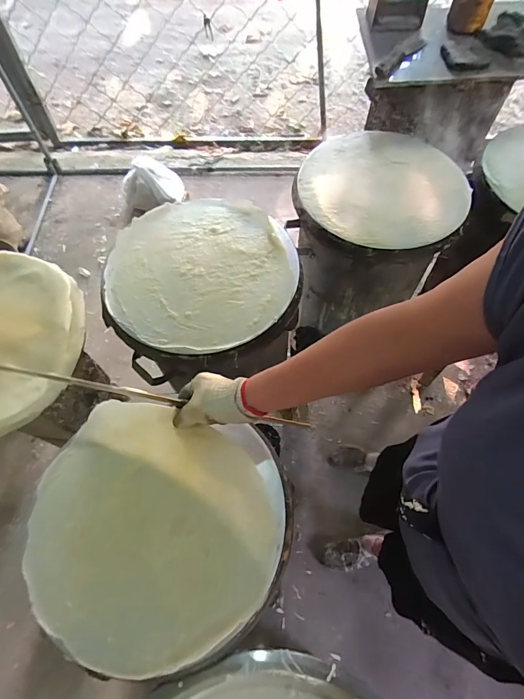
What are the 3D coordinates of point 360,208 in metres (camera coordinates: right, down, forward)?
(0.219, -0.312, 0.858)

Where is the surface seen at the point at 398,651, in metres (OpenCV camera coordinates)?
(0.436, 0.960, 1.162)

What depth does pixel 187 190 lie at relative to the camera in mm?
2084

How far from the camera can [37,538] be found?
0.572m

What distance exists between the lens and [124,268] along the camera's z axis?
0.795 metres

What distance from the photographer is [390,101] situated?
3.448 ft

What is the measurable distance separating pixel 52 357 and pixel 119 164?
2.002 meters

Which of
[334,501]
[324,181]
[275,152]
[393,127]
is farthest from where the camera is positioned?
[275,152]

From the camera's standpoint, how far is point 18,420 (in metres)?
0.647

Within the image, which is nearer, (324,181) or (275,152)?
(324,181)

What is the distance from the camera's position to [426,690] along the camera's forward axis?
3.630ft

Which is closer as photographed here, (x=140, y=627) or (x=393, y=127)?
(x=140, y=627)

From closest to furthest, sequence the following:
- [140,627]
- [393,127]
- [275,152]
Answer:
1. [140,627]
2. [393,127]
3. [275,152]

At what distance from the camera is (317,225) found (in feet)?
2.743

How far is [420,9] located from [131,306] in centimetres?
107.5

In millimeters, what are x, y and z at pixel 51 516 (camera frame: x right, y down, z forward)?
(-326, 260, 588)

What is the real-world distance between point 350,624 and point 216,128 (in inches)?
110.46

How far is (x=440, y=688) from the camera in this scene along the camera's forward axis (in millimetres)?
1106

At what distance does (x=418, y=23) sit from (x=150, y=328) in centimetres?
109.7

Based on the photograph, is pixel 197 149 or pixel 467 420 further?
pixel 197 149

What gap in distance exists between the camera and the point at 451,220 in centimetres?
85.4

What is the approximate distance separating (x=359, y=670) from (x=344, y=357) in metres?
1.214

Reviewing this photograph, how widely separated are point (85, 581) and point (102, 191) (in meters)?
2.160
